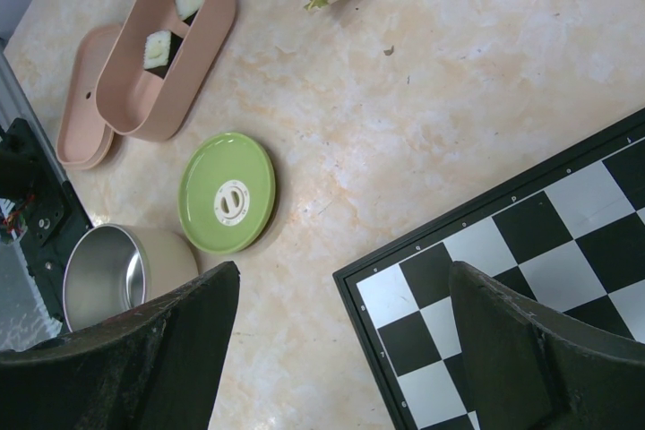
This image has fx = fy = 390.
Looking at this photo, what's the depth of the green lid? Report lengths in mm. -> 365
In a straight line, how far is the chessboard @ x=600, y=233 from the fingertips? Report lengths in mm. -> 169
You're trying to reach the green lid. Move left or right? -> left
